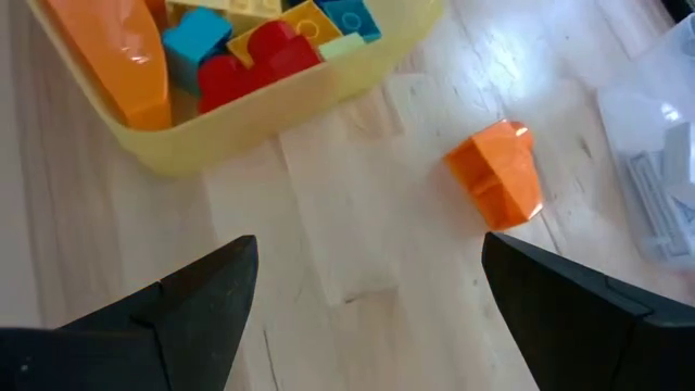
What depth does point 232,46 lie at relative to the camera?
7.60 inches

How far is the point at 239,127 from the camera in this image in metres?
0.167

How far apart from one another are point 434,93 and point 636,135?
20.0 cm

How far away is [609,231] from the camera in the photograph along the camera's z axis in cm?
27.9

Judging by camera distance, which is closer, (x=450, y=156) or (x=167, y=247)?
(x=167, y=247)

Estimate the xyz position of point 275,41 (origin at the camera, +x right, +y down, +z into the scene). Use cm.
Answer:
(-3.6, -7.6, 17.8)

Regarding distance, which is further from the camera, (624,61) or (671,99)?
(624,61)

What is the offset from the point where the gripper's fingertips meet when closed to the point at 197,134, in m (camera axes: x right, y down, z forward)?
(-0.072, -0.043, 0.036)

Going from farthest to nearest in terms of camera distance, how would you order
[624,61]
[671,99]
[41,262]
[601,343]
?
1. [624,61]
2. [671,99]
3. [41,262]
4. [601,343]

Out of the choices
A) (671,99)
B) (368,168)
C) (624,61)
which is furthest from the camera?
(624,61)

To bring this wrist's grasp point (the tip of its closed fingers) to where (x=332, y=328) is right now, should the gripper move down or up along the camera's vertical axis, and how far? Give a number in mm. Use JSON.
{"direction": "down", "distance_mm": 52}

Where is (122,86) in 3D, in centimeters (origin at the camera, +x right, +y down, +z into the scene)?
(-10.1, -4.8, 15.8)

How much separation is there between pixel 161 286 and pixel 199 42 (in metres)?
0.148

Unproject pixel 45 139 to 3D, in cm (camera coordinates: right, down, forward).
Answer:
(-14.9, -2.7, 17.4)

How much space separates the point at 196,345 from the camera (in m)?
0.071

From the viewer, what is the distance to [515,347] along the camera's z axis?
217 mm

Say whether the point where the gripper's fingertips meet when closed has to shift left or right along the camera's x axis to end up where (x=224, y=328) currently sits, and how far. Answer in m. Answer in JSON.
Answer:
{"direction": "left", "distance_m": 0.039}

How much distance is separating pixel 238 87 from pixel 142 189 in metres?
0.071

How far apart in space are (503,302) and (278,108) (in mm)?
131

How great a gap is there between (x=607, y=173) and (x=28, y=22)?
417mm

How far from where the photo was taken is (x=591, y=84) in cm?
33.9

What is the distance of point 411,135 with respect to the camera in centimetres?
24.7

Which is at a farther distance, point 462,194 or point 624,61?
point 624,61

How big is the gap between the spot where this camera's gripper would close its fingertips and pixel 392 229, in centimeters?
11.0

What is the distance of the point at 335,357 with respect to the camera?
0.182 meters

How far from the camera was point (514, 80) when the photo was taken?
30.3cm

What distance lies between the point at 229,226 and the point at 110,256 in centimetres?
5.5
